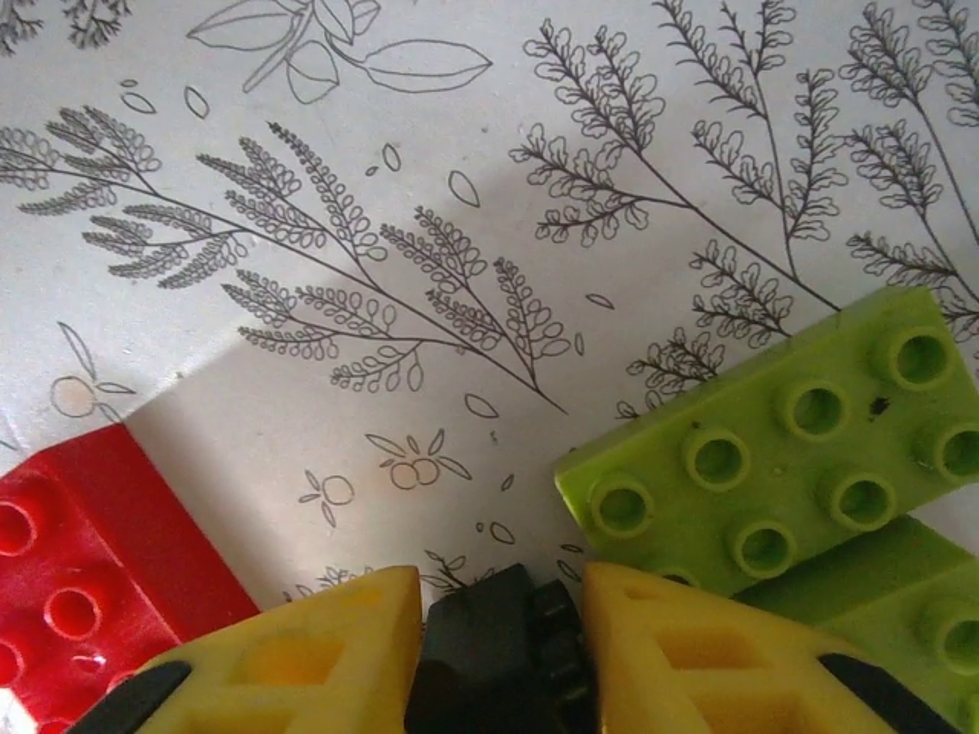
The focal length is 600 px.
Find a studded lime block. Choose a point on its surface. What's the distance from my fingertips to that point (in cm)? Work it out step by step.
Where the fingertips would meet: pixel (501, 593), depth ≈ 9.3 cm
Studded lime block: pixel (796, 444), depth ≈ 9.1 cm
Forward = object depth - fingertip depth = 9.1 - 9.3 = -0.2 cm
Right of the fingertips ≈ 4.5 cm
Down from the fingertips ≈ -2.4 cm
Straight-line distance = √(forward² + right² + down²) = √((-0.2)² + 4.5² + (-2.4)²) = 5.1 cm
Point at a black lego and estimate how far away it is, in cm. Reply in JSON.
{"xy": [482, 633], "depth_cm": 9.1}
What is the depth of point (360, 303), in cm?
10.3
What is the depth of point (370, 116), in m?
0.098
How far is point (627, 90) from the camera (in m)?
0.095
